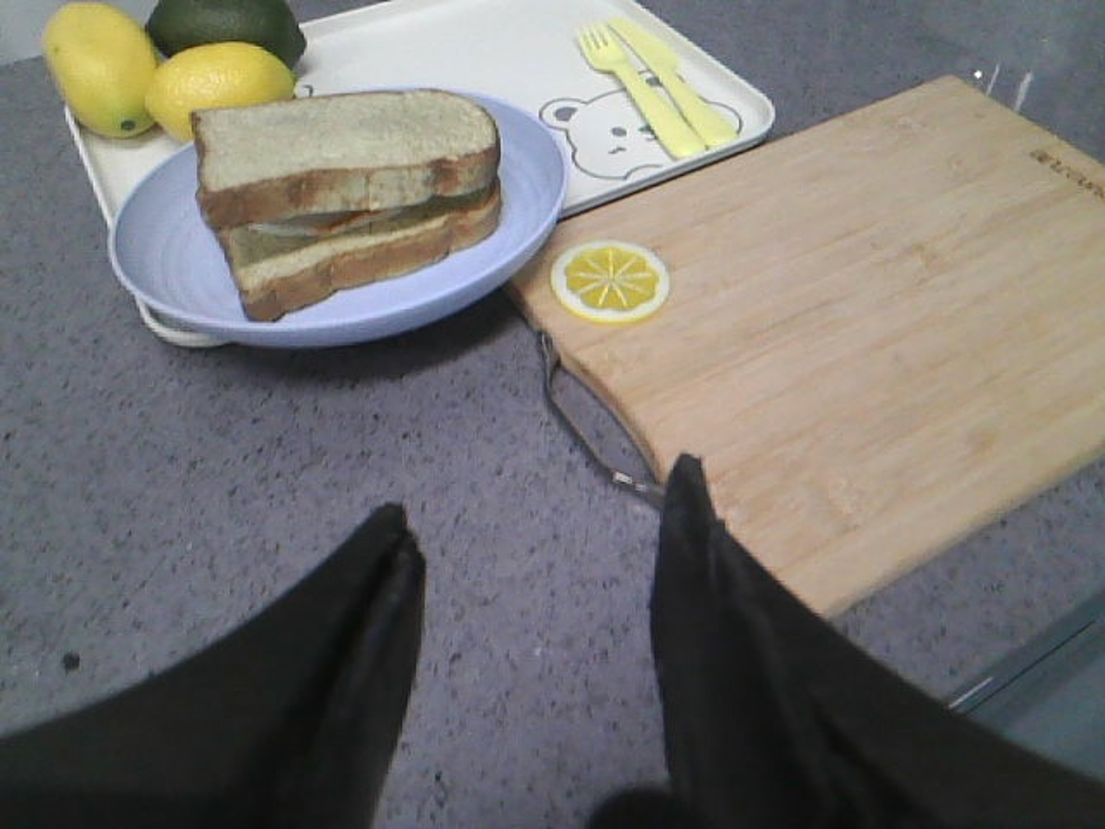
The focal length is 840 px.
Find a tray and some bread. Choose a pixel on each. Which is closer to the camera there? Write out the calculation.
Tray: pixel (508, 50), depth ≈ 59.3 cm
Bread: pixel (354, 151), depth ≈ 38.4 cm
Depths: 38.4 < 59.3
Closer: bread
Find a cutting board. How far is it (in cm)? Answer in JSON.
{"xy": [872, 353], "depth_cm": 39.5}
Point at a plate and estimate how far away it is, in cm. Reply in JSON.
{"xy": [166, 254], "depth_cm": 42.2}
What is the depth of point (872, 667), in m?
0.081
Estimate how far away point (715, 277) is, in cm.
43.2
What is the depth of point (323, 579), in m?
0.094
